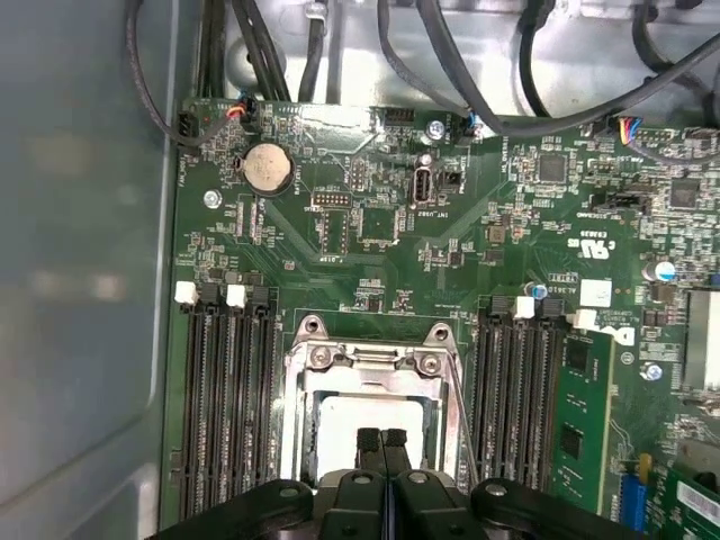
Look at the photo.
The surface at (356, 332) has a depth from the camera of 19.3 cm.
The distance between the camera and the surface at (263, 325) comes out to 19.0 cm.
Measured in 3D, the distance from the surface at (186, 376) to the surface at (258, 234) is 6.8 cm.
Between the surface at (356, 332) and the surface at (599, 73), the distance is 16.4 cm.
The distance between the lens and the surface at (627, 259) is 19.3 cm.
The estimated depth of the surface at (599, 73) from the camera is 20.5 cm.
The depth of the surface at (338, 17) is 20.6 cm.
